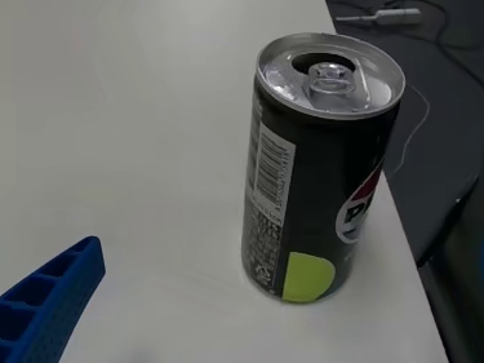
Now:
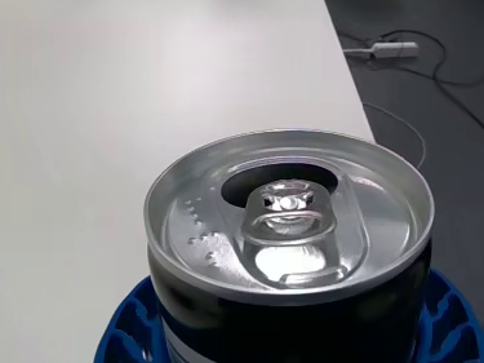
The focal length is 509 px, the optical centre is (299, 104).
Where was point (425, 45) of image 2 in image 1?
[427, 12]
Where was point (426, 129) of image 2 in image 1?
[429, 90]
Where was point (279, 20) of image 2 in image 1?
out of view
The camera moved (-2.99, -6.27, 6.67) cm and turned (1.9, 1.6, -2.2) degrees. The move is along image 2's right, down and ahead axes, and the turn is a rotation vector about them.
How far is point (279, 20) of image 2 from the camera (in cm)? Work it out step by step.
Same point in image 1: out of view, so can't triangulate
Depth by eye ≈ 48.4 cm
